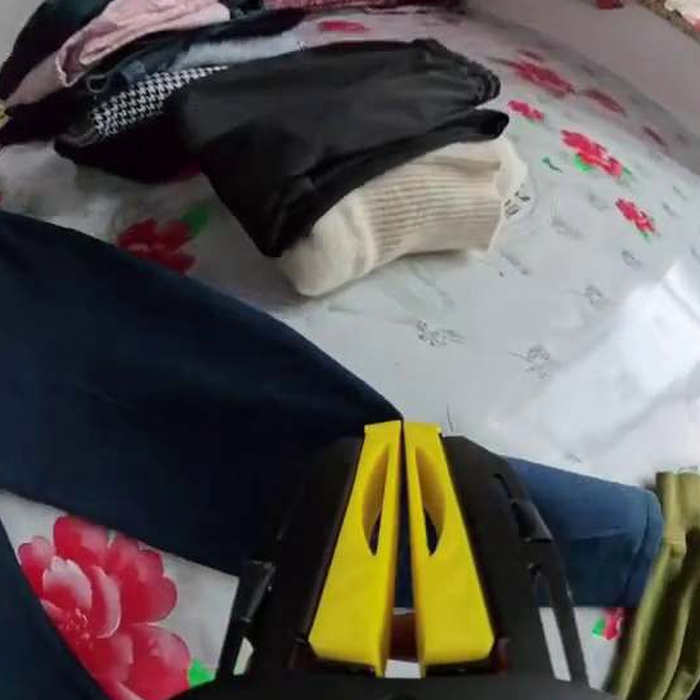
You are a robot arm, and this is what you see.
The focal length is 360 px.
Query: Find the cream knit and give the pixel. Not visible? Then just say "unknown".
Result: (398, 216)
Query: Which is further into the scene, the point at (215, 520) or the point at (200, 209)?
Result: The point at (200, 209).
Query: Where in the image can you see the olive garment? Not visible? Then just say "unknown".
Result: (674, 596)
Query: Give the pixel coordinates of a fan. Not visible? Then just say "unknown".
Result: unknown
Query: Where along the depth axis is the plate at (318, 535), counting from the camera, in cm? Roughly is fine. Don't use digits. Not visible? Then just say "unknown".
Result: unknown
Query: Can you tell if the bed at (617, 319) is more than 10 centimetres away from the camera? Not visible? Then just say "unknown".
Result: Yes.
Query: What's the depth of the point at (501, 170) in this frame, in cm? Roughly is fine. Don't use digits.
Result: Thirty centimetres.
